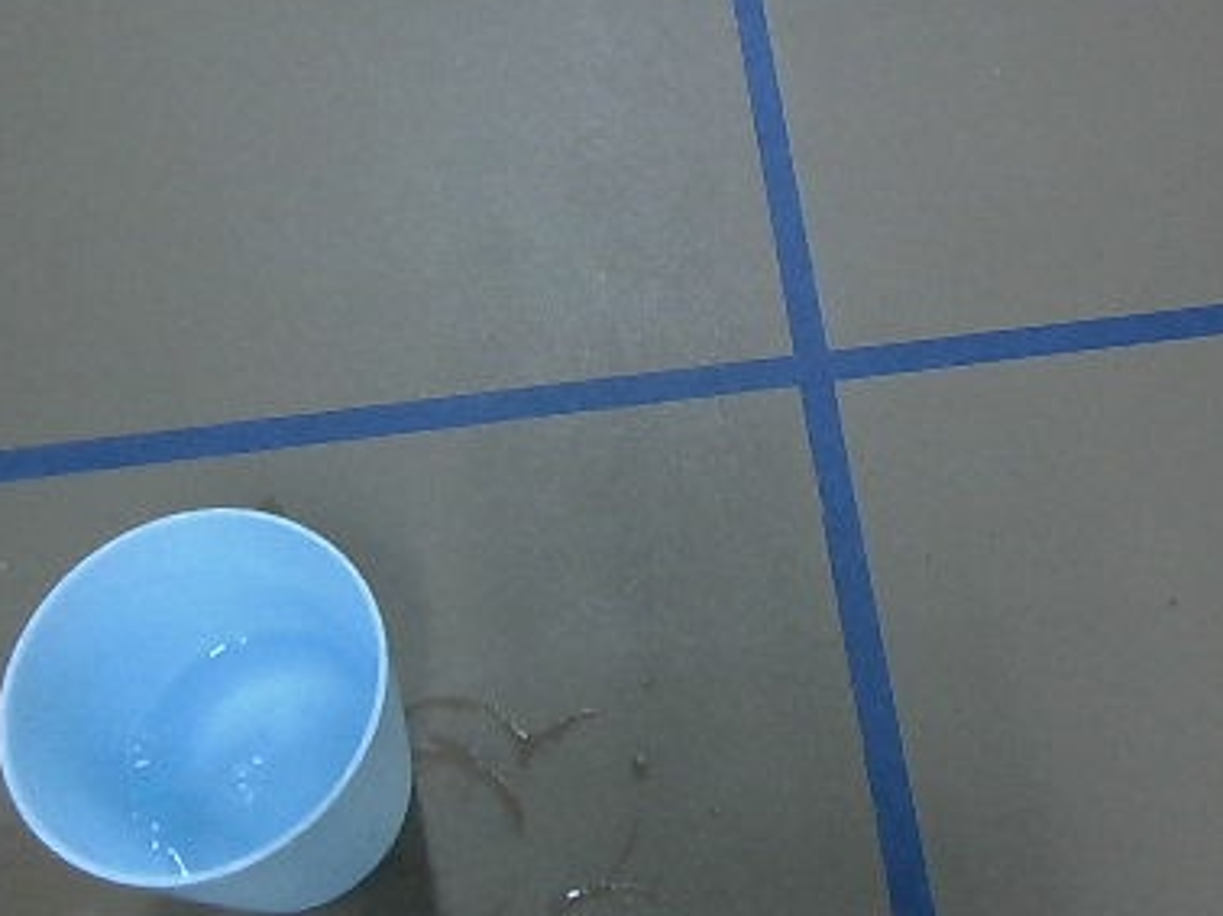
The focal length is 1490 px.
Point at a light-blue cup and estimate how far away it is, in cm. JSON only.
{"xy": [198, 733], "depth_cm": 36.2}
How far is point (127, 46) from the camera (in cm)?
49.5
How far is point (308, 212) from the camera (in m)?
0.46
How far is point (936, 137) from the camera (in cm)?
47.5
